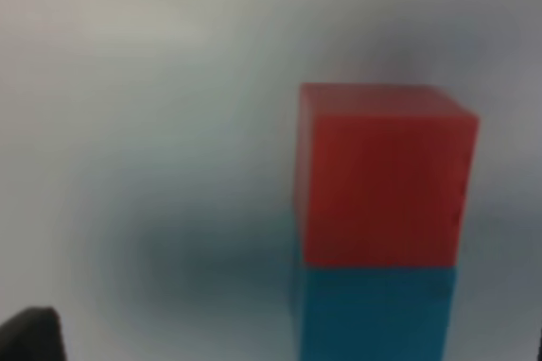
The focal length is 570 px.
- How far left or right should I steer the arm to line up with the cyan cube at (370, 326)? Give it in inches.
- Right 1 inch
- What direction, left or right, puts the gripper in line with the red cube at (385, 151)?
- Right
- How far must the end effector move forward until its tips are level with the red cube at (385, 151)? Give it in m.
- About 0.03 metres
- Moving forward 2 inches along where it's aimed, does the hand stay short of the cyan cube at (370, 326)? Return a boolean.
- False
